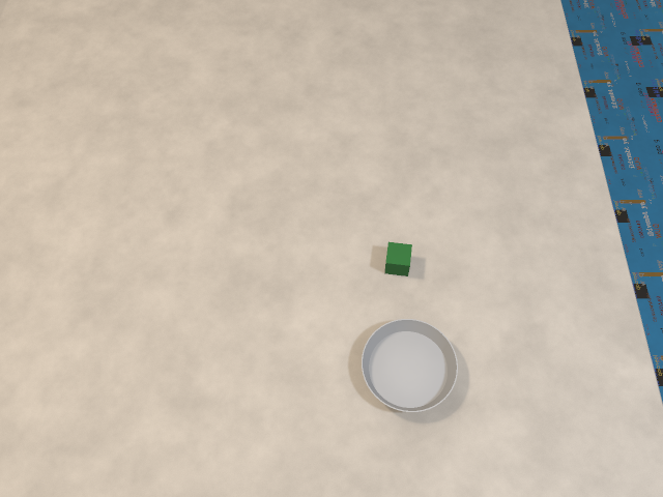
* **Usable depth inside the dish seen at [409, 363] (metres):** 0.020
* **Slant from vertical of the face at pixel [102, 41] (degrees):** 90
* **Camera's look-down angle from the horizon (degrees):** 62
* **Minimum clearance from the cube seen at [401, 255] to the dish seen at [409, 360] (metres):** 0.074
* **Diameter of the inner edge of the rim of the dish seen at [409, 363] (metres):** 0.117
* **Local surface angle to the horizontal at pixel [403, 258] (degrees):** 0
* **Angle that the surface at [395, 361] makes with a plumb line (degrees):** 90
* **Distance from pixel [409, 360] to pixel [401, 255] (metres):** 0.143
